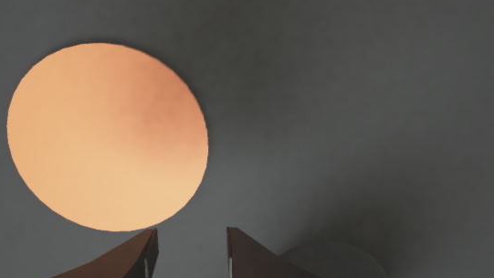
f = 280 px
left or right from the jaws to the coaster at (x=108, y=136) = left
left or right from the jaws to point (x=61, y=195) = left
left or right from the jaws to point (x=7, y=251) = left
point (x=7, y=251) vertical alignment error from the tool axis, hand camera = down 4 cm
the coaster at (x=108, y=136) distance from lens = 14 cm
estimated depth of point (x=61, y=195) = 15 cm
